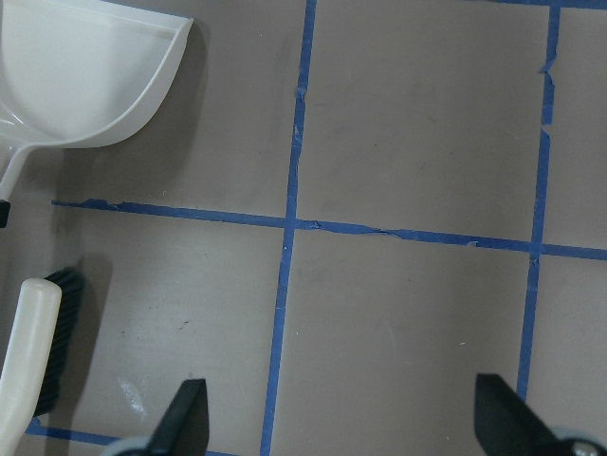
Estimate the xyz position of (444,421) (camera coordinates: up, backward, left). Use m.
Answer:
(-0.185, -0.423, -0.133)

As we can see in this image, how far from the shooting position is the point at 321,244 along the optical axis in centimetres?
43.5

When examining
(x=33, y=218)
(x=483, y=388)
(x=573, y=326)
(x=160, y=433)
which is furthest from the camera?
(x=33, y=218)

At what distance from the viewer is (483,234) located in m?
0.424

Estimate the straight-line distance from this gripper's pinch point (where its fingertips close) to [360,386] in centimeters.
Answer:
28.9

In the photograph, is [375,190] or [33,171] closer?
[375,190]

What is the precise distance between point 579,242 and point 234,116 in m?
0.355

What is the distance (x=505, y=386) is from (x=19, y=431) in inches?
17.55

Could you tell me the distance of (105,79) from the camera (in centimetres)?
45.5

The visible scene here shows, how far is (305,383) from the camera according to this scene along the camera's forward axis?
434mm

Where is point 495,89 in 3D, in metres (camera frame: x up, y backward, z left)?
(0.133, -0.425, -0.183)

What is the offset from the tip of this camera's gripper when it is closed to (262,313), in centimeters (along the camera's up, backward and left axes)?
(-2.8, -27.9, 5.5)

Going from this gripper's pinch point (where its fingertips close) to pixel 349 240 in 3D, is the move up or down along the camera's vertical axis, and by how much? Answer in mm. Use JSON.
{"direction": "up", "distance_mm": 45}

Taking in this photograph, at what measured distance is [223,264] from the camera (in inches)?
17.43

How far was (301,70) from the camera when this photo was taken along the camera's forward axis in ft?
1.443

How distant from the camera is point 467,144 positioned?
42.6cm

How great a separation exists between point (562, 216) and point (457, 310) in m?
0.133

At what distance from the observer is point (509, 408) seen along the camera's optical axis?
122mm

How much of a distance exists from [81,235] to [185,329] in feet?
0.479

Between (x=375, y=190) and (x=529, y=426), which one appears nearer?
(x=529, y=426)

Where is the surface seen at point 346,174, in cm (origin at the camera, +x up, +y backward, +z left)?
(5.3, -43.5, -4.1)

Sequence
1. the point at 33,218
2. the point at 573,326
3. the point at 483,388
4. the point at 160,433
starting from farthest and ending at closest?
the point at 33,218
the point at 573,326
the point at 483,388
the point at 160,433

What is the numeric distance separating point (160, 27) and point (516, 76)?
0.357 metres

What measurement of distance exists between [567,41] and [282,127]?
0.286 m

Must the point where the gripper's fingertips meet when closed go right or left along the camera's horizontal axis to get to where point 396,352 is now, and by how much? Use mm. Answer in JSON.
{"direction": "right", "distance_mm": 77}

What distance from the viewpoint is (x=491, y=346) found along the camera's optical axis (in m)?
0.421

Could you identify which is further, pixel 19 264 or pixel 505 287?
pixel 19 264
